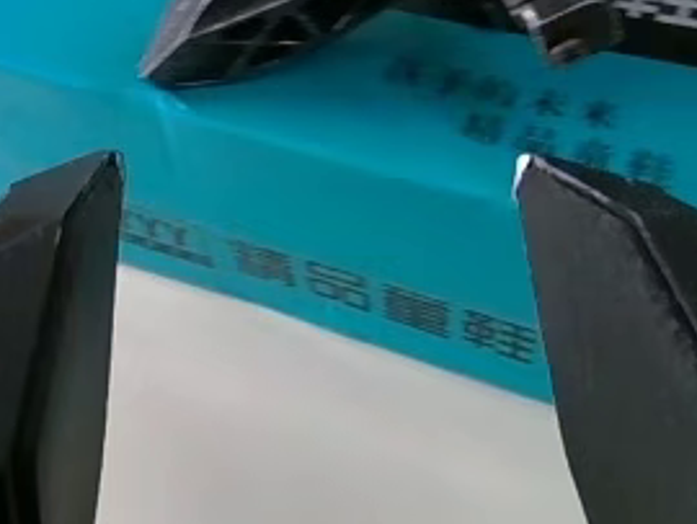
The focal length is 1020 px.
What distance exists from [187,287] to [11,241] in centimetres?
21.4

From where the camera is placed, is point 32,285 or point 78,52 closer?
point 32,285

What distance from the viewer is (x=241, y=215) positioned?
9.38 inches

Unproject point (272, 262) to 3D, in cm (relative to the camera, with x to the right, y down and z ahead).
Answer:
(-1.9, 0.0, 25.2)

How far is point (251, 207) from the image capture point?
0.765 feet

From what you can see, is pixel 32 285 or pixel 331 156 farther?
pixel 331 156

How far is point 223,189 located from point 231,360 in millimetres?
60

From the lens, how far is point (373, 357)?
27.1 cm

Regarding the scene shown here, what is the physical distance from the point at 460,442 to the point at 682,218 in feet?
0.599

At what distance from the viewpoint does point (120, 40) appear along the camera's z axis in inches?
8.81

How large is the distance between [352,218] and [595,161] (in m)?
0.052

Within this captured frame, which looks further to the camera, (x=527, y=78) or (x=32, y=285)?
(x=527, y=78)

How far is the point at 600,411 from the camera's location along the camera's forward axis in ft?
0.282

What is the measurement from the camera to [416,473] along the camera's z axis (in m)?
0.254

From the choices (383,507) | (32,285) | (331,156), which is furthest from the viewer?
(383,507)

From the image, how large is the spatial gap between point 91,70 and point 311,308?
8.6cm

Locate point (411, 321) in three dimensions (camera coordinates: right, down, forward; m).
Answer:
(0.014, 0.014, 0.251)

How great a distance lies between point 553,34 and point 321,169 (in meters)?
0.057

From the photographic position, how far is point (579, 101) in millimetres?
209

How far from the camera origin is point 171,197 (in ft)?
0.800

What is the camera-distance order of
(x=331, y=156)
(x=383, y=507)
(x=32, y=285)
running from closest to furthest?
(x=32, y=285) < (x=331, y=156) < (x=383, y=507)

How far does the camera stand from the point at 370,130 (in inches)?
8.18

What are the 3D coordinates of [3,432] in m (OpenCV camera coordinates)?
(-0.021, 0.010, 0.060)
